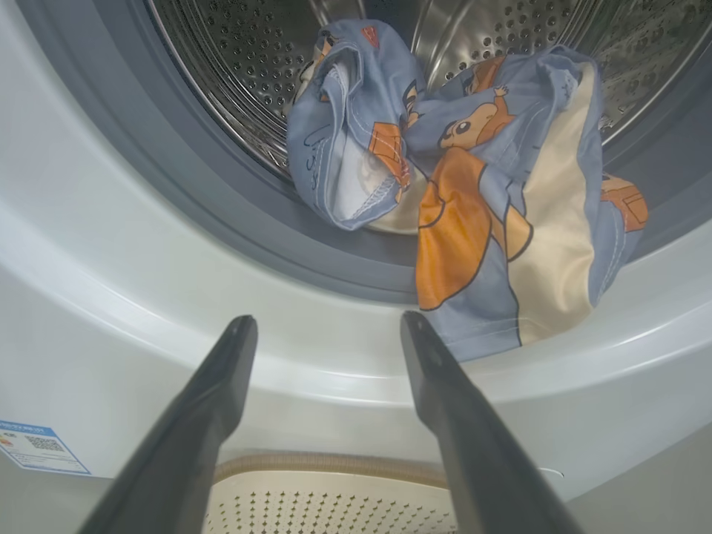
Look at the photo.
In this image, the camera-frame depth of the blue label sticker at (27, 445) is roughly 11 inches.
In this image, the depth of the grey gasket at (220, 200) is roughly 6 inches.
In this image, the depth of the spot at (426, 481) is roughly 12 inches.
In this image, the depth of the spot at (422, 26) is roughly 15 inches.
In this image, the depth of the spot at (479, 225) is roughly 7 inches.
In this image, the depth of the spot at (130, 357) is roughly 8 inches.
